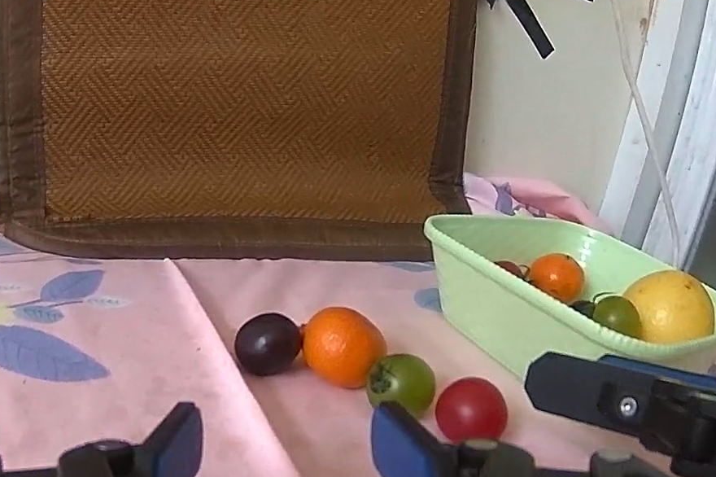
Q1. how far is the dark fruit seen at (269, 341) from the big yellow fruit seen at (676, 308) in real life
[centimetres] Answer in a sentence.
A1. The distance of the big yellow fruit seen at (676, 308) from the dark fruit seen at (269, 341) is about 21.6 centimetres.

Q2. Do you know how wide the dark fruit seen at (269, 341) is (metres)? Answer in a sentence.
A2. A gripper closing on the dark fruit seen at (269, 341) needs an opening of about 0.029 metres.

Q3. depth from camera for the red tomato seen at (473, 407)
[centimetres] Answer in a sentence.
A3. The red tomato seen at (473, 407) has a depth from the camera of 23.0 centimetres.

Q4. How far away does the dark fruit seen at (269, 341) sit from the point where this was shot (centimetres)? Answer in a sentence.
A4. The dark fruit seen at (269, 341) appears at a camera distance of 25.8 centimetres.

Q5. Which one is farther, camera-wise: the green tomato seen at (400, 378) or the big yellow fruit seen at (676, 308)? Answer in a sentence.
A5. Depth comparison of the green tomato seen at (400, 378) and the big yellow fruit seen at (676, 308): the farther is the big yellow fruit.

